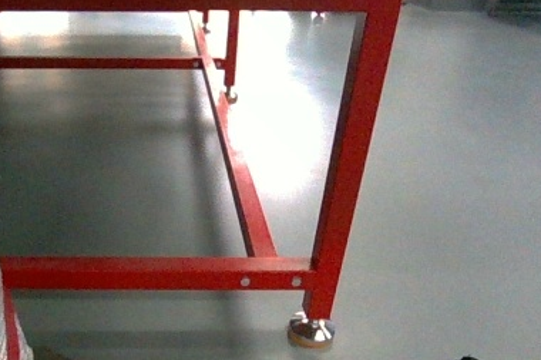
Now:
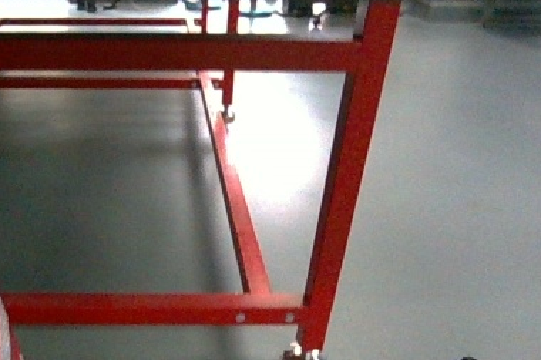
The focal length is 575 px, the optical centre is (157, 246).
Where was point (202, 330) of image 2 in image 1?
[205, 298]
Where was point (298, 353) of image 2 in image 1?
[304, 321]
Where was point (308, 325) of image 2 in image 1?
[315, 290]
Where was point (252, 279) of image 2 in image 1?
[257, 244]
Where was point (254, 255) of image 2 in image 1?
[258, 221]
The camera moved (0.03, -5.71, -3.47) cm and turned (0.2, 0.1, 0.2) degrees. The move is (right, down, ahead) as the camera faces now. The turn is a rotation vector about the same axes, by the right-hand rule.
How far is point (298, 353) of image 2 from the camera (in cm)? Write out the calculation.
In image 1: (304, 321)
Lens distortion: small
With the camera's turn undone = (304, 321) rotated by (-0.2, -0.1, -0.2) degrees = (303, 322)
Parallax in y = 322 - 353 = -31 px
Pixels from centre = 322 - 246 = 76 px
Depth = (focal length * move down - pixels from centre * move ahead) / parallax = (575 * (-5.71) - 76 * (-3.47)) / (-31) = (-3283.25 - (-263.72)) / (-31) = -3019.53 / (-31) = 97.4 cm
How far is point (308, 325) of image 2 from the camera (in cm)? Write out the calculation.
In image 1: (315, 290)
Lens distortion: small
With the camera's turn undone = (315, 290) rotated by (-0.2, -0.1, -0.2) degrees = (314, 291)
Parallax in y = 291 - 325 = -34 px
Pixels from centre = 291 - 246 = 45 px
Depth = (focal length * move down - pixels from centre * move ahead) / parallax = (575 * (-5.71) - 45 * (-3.47)) / (-34) = (-3283.25 - (-156.15)) / (-34) = -3127.1 / (-34) = 92.0 cm
